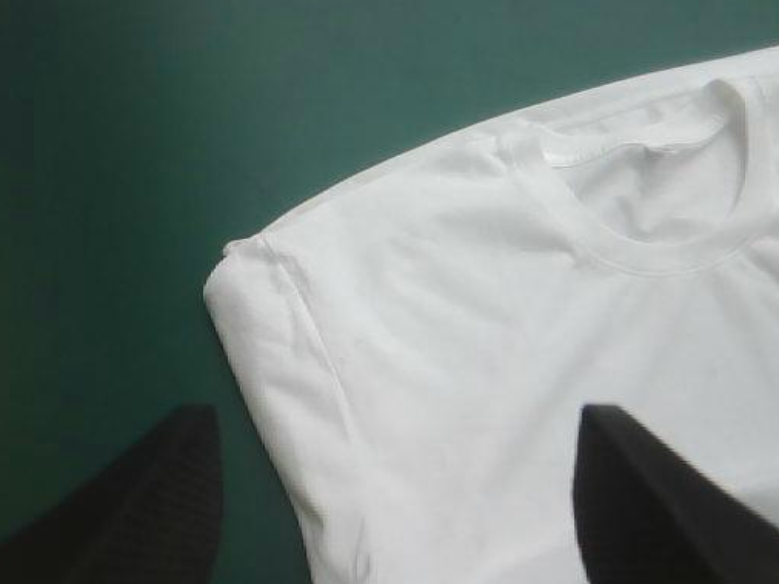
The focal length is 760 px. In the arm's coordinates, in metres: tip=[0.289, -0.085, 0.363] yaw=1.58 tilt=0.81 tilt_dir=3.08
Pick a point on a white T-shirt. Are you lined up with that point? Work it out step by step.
White T-shirt: pixel (665, 245)
Going straight down, the gripper lands at: (369, 565)
Gap right in the image: about 0.176 m
Gap up in the image: about 0.170 m
Image right, in the arm's axes = (cos(yaw), sin(yaw)) = (cos(1.58), sin(1.58)) = (-0.009, 1.000)
Image up, in the arm's axes = (-sin(yaw), cos(yaw)) = (-1.000, -0.009)
Move = gap right * image right + gap up * image up = 0.176 * (-0.009, 1.000) + 0.170 * (-1.000, -0.009) = (-0.172, 0.174) m
Goal = tip + move = (0.289, -0.085) + (-0.172, 0.174) = (0.117, 0.089) m
Length of the move = sqrt((-0.172)^2 + 0.174^2) = 0.245 m
Lined up (within 0.02 m)? 0.245 >= 0.02, so no
